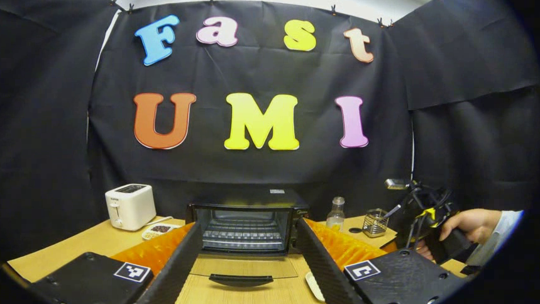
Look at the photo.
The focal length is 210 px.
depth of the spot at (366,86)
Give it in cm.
89.5cm

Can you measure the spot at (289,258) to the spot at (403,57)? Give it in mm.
1301mm

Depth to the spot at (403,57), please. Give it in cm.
89.8cm

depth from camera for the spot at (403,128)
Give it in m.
0.919m

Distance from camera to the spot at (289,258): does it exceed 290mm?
yes

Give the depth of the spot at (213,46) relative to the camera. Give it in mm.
817mm

